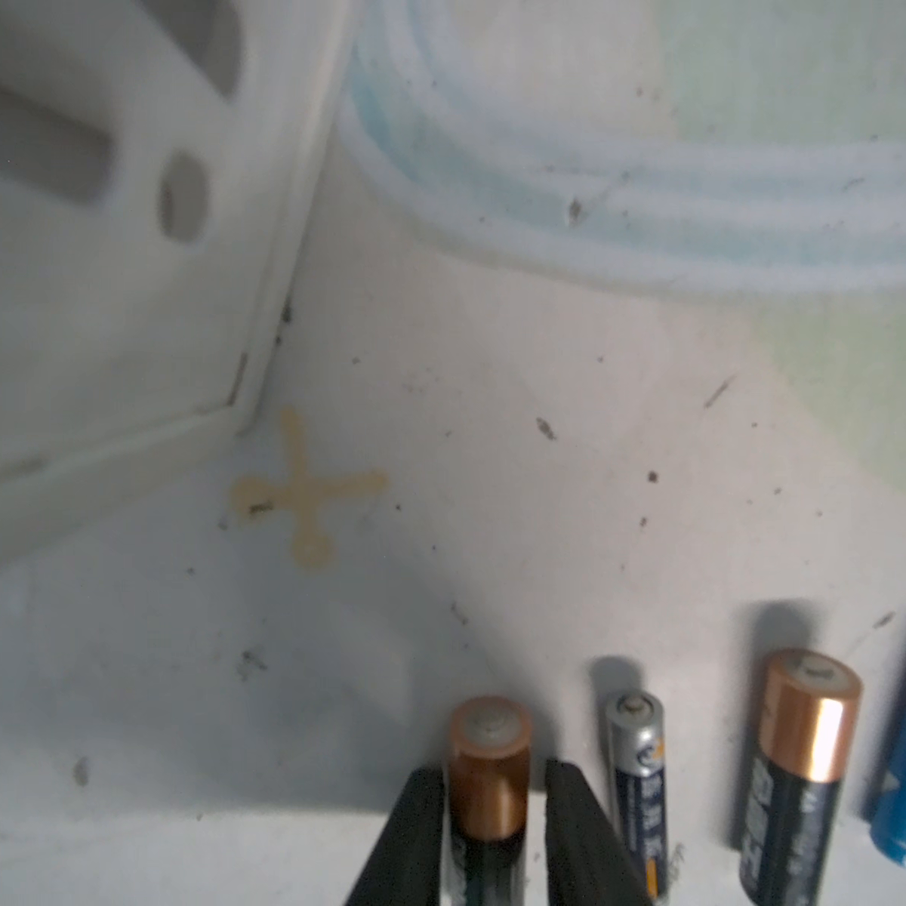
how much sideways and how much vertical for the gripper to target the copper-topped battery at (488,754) You'd go 0.002 meters to the left and 0.014 meters up.
